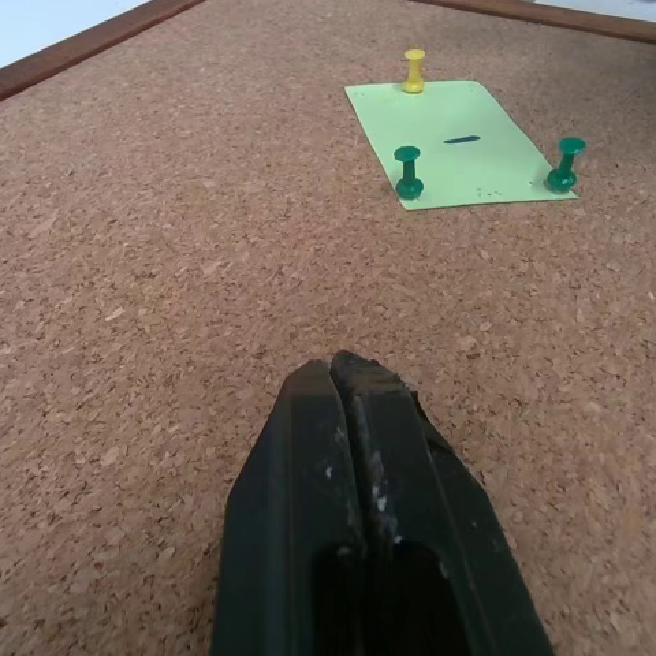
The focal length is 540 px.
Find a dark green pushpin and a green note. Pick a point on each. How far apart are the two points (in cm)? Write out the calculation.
Dark green pushpin: pixel (561, 178), depth ≈ 15.0 cm
Green note: pixel (498, 167), depth ≈ 16.0 cm
Difference across the image ≈ 1.5 cm
Depth difference = 16.0 - 15.0 = 1.0 cm
Straight-line distance = √(difference across the image² + depth difference²) = √(1.5² + 1.0²) = 1.8 cm
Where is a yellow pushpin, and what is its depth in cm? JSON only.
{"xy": [413, 85], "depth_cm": 19.1}
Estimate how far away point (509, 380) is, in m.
0.109
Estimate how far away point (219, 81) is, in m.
0.200
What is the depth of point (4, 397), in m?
0.107
